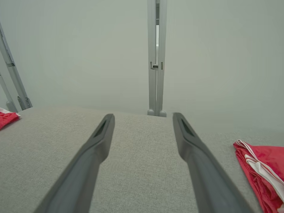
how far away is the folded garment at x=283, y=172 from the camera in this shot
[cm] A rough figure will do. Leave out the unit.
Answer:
26
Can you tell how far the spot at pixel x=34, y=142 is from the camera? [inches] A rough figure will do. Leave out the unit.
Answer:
15
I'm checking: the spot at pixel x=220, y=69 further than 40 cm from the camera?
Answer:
yes
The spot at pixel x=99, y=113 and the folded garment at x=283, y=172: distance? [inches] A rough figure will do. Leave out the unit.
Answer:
20
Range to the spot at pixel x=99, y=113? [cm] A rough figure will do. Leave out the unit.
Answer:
54
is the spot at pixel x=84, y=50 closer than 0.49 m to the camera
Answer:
no
